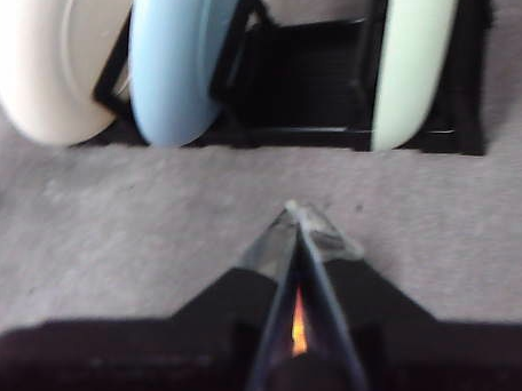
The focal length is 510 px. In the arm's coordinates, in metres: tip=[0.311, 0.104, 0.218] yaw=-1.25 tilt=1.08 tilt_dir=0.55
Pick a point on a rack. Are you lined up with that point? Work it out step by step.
Rack: at (314, 82)
Spot straight below the gripper: (441, 382)
Error right in the picture ≈ -0.064 m
Error up in the picture ≈ 0.228 m
Picture right, in the arm's axes = (cos(yaw), sin(yaw)) = (cos(-1.25), sin(-1.25)) = (0.315, -0.949)
Picture up, in the arm's axes = (-sin(yaw), cos(yaw)) = (0.949, 0.315)
Move = error right · picture right + error up · picture up = -0.064 · (0.315, -0.949) + 0.228 · (0.949, 0.315) = (0.196, 0.133) m
New position = tip + move = (0.311, 0.104) + (0.196, 0.133) = (0.507, 0.237) m
Distance to move = √(0.196² + 0.133²) = 0.237 m
Lined up (within 0.02 m)? 0.237 ≥ 0.02, so no
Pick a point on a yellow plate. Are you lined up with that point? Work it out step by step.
Yellow plate: at (53, 25)
Spot straight below the gripper: (441, 382)
Error right in the picture ≈ -0.219 m
Error up in the picture ≈ 0.226 m
Picture right, in the arm's axes = (cos(yaw), sin(yaw)) = (cos(-1.25), sin(-1.25)) = (0.315, -0.949)
Picture up, in the arm's axes = (-sin(yaw), cos(yaw)) = (0.949, 0.315)
Move = error right · picture right + error up · picture up = -0.219 · (0.315, -0.949) + 0.226 · (0.949, 0.315) = (0.145, 0.279) m
New position = tip + move = (0.311, 0.104) + (0.145, 0.279) = (0.456, 0.383) m
Distance to move = √(0.145² + 0.279²) = 0.314 m
Lined up (within 0.02 m)? 0.314 ≥ 0.02, so no
